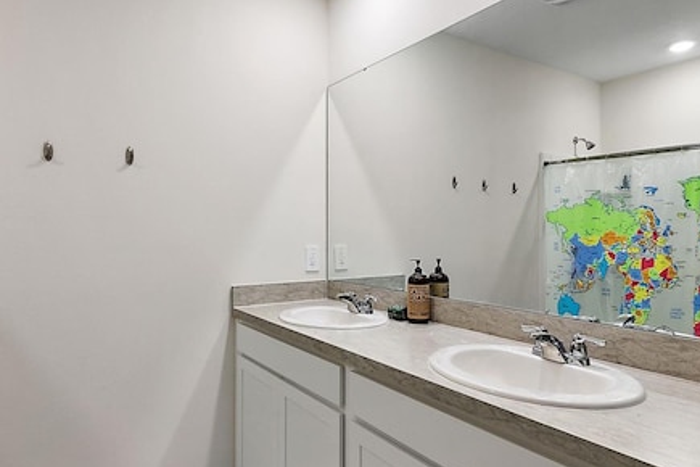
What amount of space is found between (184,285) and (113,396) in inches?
20.4

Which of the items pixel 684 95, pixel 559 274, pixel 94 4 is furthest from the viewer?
pixel 94 4

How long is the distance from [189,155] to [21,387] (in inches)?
43.2

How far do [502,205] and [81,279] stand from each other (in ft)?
5.24

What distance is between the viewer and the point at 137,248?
185cm

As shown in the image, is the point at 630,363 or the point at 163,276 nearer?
the point at 630,363

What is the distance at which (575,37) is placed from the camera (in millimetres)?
1481

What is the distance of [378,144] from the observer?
2.18 m

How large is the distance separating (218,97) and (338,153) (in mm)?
640

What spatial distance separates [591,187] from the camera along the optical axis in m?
1.42

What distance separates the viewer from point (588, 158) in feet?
4.68

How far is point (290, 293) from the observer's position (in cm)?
224

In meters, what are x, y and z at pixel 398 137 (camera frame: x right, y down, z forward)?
(0.21, -0.42, 2.10)

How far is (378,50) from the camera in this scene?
6.95ft

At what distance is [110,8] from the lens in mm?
1813

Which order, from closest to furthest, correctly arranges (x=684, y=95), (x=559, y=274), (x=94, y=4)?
(x=684, y=95) < (x=559, y=274) < (x=94, y=4)

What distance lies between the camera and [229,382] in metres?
2.08

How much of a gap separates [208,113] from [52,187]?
2.30ft

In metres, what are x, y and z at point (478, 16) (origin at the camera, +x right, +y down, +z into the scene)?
(0.45, -0.76, 1.70)

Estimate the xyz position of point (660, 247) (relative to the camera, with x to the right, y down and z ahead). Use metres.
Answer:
(0.80, 0.04, 1.26)

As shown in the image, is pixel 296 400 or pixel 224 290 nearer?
pixel 296 400

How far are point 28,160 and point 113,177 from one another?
0.29m
